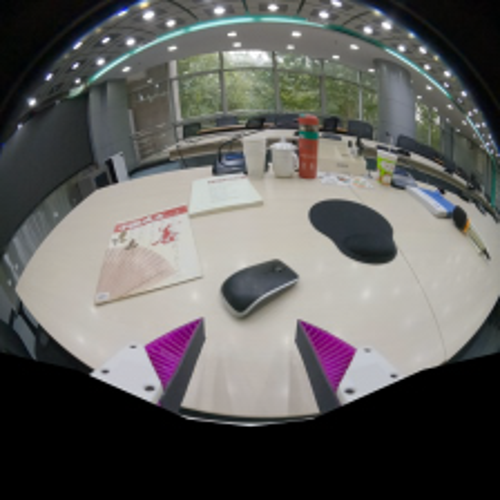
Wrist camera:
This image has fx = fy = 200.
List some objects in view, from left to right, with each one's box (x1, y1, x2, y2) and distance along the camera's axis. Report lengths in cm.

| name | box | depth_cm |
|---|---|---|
| magazine with red title | [94, 205, 201, 304] | 35.2 |
| black chair | [183, 123, 201, 138] | 394.8 |
| white notebook | [190, 174, 263, 217] | 52.6 |
| black chair | [217, 116, 239, 127] | 358.6 |
| black computer mouse | [221, 259, 299, 317] | 24.4 |
| white paper cup | [243, 138, 266, 179] | 55.2 |
| black chair | [246, 116, 266, 129] | 247.7 |
| white lidded mug | [270, 138, 299, 176] | 57.6 |
| black chair | [275, 114, 299, 129] | 239.5 |
| red thermos bottle | [299, 114, 319, 179] | 50.4 |
| black mouse pad | [308, 201, 397, 263] | 35.2 |
| black chair | [324, 116, 339, 132] | 248.8 |
| black chair | [348, 121, 373, 141] | 248.1 |

